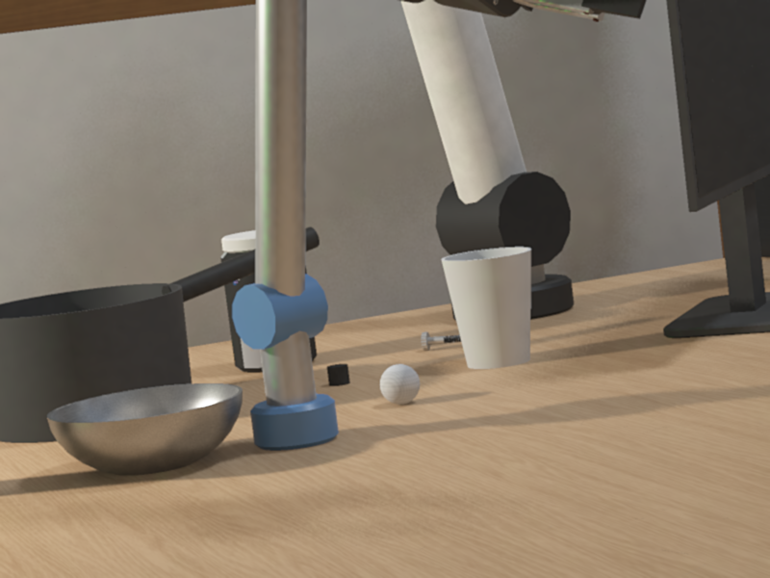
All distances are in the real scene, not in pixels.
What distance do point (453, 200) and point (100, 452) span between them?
2.652ft

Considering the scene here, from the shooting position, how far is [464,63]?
242.9 centimetres

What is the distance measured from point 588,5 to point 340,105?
1148 millimetres

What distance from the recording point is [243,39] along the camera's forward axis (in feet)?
8.765

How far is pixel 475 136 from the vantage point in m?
2.447

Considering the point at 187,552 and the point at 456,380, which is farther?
the point at 456,380

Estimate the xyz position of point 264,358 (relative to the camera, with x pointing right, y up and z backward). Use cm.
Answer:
(-10.0, -5.8, -186.4)

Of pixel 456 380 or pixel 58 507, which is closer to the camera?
pixel 58 507

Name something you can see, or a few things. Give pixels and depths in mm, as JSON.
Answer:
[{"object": "cap", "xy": [338, 375], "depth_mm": 2158}, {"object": "ball", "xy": [399, 383], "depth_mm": 1991}]

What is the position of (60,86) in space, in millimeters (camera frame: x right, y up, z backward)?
(-374, 233, -2601)

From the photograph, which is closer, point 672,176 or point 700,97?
point 700,97

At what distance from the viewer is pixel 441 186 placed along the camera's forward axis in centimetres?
276.9

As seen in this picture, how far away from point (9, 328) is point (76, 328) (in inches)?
2.51

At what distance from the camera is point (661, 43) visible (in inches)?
112.50

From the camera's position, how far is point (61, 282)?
8.584ft

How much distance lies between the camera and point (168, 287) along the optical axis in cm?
216.4

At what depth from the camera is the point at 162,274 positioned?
265.6cm

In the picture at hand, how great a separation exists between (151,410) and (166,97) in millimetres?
792
